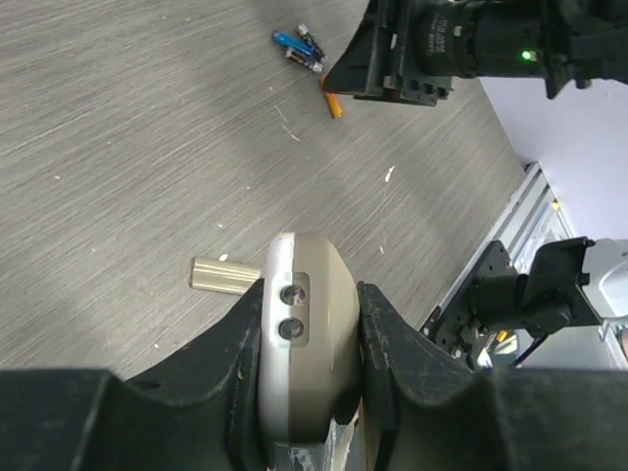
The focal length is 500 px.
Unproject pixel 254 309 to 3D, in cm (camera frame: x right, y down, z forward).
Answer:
(-1.3, 1.7, 11.4)

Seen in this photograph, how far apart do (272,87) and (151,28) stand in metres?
0.117

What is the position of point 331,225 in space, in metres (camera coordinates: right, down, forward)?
(0.017, -0.010, 0.476)

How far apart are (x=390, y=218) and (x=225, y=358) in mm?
458

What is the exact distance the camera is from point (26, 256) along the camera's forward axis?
30.8 centimetres

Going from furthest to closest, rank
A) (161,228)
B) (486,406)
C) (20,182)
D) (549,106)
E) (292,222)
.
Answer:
(549,106)
(292,222)
(161,228)
(20,182)
(486,406)

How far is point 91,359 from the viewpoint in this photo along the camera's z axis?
0.320m

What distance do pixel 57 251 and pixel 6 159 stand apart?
0.065 metres

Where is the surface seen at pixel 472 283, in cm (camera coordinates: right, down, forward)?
(19.0, 5.8, 58.9)

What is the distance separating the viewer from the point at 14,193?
12.18 inches

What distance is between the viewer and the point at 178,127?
1.281 feet

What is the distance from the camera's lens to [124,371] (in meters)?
0.332

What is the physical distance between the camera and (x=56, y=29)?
344mm

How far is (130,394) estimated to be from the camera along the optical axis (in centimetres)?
4.1

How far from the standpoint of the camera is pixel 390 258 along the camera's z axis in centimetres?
52.0

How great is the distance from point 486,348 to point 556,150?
35.1 centimetres

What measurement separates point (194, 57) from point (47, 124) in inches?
5.33

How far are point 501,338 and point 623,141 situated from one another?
34.1 cm

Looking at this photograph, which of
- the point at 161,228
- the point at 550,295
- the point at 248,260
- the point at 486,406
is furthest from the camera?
the point at 550,295

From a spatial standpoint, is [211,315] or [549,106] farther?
[549,106]

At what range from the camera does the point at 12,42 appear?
0.324 m

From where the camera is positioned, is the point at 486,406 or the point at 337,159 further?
the point at 337,159
